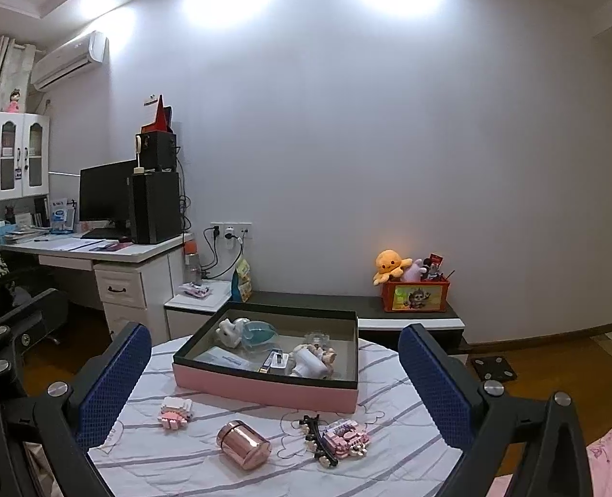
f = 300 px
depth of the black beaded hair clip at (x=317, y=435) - 31.3 cm
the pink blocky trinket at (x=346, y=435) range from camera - 29.9 cm
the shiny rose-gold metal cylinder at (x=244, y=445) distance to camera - 26.6 cm
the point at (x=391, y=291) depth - 136.5 cm
